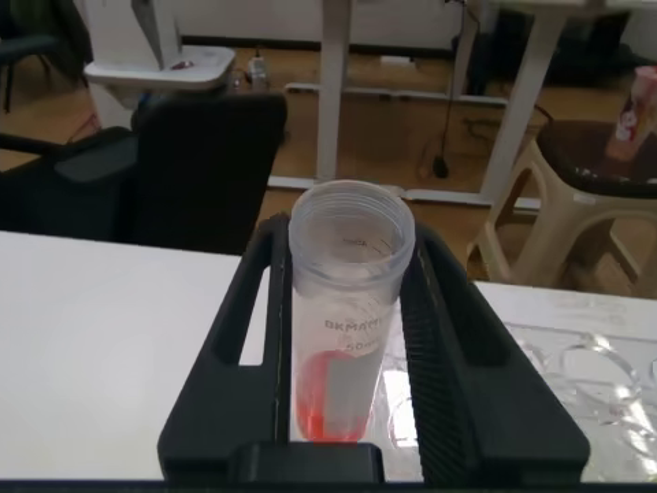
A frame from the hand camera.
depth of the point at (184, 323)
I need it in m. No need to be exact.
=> Approximately 0.28 m.
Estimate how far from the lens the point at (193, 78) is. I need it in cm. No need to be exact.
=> Approximately 170 cm.
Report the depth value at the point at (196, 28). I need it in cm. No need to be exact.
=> Approximately 287 cm.
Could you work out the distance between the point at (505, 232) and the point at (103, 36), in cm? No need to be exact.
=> Approximately 165 cm.
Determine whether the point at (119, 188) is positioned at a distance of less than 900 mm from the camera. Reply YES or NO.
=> YES.
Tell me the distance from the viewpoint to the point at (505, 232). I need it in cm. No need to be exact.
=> Approximately 146 cm.
